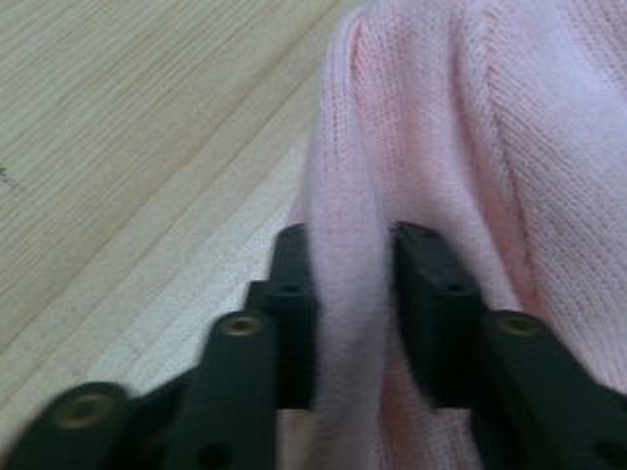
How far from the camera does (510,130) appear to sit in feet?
0.32

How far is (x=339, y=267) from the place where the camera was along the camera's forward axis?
0.09 meters

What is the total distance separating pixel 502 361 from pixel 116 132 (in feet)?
0.41

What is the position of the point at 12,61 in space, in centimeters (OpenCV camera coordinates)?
(-9.8, -5.7, 13.7)

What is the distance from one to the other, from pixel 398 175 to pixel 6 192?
0.12 m

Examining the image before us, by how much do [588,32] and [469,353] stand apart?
3.61 inches

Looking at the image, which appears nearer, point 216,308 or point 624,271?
point 624,271

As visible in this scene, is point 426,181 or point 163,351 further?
point 163,351

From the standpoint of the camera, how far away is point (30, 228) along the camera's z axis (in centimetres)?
12.8

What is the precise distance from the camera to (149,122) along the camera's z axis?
0.13 m

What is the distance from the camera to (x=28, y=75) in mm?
136

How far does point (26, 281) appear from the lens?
0.411 feet

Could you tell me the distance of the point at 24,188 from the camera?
0.427 feet

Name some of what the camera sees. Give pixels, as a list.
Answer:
- pink beanie [563, 196]

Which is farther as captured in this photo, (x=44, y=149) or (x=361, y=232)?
(x=44, y=149)

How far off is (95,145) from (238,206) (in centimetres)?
5.0

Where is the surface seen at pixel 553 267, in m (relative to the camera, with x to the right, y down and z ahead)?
(0.054, 0.007, 0.095)

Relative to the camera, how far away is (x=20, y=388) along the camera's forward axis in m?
0.12
